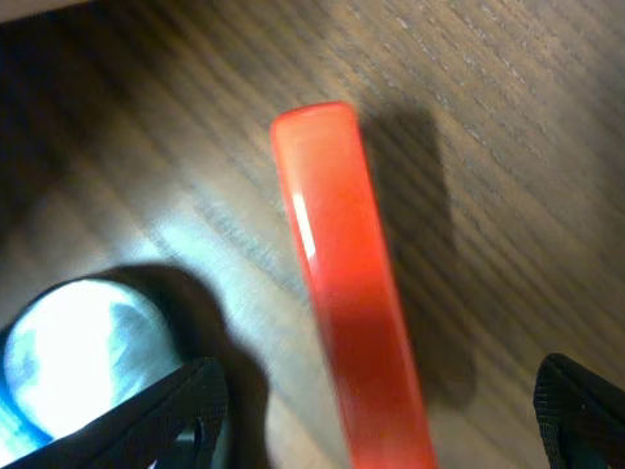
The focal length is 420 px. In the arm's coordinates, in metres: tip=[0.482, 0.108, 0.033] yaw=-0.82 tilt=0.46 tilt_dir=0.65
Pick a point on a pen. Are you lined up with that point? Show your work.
Pen: at (348, 313)
Going straight down, the gripper lands at: (374, 378)
Gap right in the image ≈ -0.006 m
Gap up in the image ≈ 0.015 m
Image right, in the arm's axes = (cos(yaw), sin(yaw)) = (cos(-0.82), sin(-0.82)) = (0.682, -0.731)
Image up, in the arm's axes = (-sin(yaw), cos(yaw)) = (0.731, 0.682)
Move = gap right × image right + gap up × image up = -0.006 × (0.682, -0.731) + 0.015 × (0.731, 0.682) = (0.007, 0.015) m
Goal = tip + move = (0.482, 0.108) + (0.007, 0.015) = (0.489, 0.123) m
Length of the move = √(0.007² + 0.015²) = 0.017 m
Lined up (within 0.02 m)? 0.017 < 0.02, so yes
